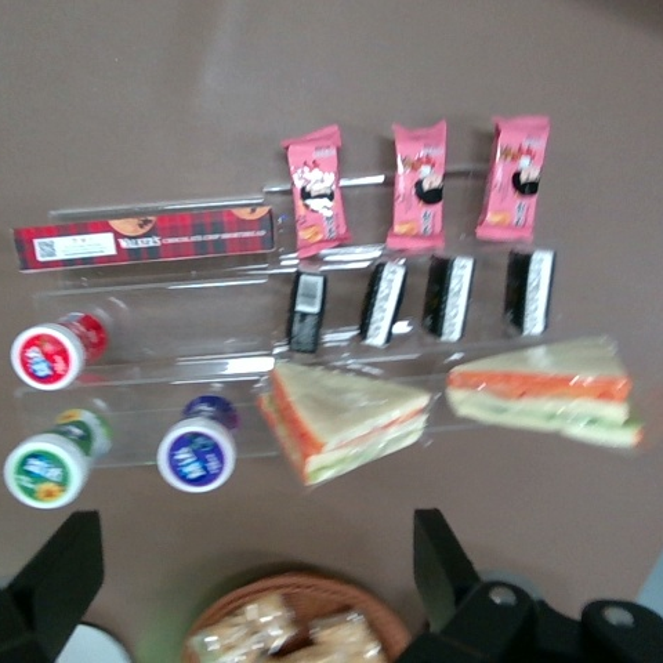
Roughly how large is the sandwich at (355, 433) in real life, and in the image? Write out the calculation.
True span ≈ 12.5 cm
Edge pixels: (266, 416), (408, 444)
Apparent span = √((408 − 266)² + (444 − 416)²) = 145 px
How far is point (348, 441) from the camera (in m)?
0.385
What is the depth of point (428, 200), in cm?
52.2
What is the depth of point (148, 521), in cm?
65.5
